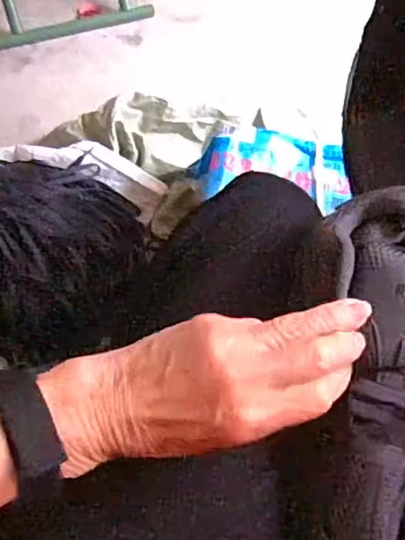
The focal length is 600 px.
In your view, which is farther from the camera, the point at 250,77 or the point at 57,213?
the point at 250,77

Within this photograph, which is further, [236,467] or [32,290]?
[32,290]

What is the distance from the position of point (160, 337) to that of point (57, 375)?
5.6 centimetres

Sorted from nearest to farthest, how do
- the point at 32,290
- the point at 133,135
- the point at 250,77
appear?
1. the point at 32,290
2. the point at 133,135
3. the point at 250,77

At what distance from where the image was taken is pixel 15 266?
2.576 feet

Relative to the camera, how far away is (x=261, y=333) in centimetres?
31.7

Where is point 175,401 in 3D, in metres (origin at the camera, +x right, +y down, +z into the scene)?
(-0.013, 0.065, 0.306)

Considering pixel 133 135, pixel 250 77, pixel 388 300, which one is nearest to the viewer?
pixel 388 300

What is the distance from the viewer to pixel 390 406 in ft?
1.183

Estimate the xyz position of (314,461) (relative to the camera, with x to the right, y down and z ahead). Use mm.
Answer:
(69, 116, 373)

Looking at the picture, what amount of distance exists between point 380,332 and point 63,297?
0.525 metres

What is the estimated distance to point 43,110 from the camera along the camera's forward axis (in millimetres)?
1066

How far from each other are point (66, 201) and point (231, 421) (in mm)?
602

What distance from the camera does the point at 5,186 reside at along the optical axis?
0.848 metres

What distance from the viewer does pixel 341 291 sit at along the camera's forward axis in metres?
0.346

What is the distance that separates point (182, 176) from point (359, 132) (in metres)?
0.402

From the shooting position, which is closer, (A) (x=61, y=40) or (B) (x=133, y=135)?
(B) (x=133, y=135)

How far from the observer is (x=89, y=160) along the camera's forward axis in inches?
34.78

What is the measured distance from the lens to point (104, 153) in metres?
0.888

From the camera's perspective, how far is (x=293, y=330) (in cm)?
32.1

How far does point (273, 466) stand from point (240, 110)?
65.6 centimetres

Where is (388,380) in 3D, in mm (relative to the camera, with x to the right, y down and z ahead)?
(110, 65, 359)

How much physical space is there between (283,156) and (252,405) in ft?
1.738
